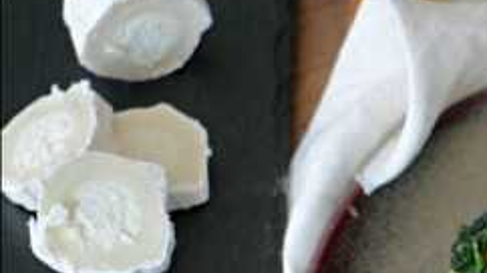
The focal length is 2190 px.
The sliced goat cheese at (103, 219) is at a depth of 77.8cm.
